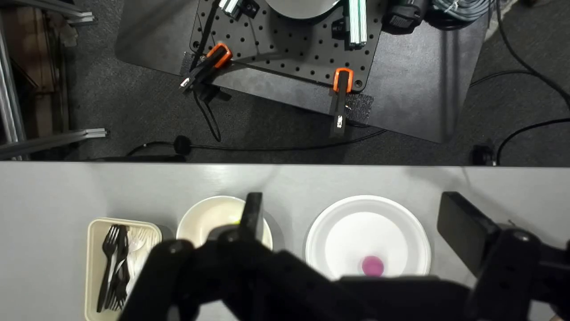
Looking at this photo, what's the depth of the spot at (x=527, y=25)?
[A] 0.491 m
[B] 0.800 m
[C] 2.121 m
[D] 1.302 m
[D] 1.302 m
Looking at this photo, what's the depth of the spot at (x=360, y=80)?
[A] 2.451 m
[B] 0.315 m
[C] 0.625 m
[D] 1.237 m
[C] 0.625 m
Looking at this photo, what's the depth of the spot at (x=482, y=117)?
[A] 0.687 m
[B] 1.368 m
[B] 1.368 m
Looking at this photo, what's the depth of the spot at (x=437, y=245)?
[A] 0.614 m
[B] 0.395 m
[A] 0.614 m
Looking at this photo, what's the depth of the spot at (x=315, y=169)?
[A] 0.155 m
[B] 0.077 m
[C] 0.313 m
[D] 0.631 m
[D] 0.631 m
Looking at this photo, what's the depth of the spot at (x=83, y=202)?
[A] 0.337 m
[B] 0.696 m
[B] 0.696 m
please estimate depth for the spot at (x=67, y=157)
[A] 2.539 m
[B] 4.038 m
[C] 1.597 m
[C] 1.597 m
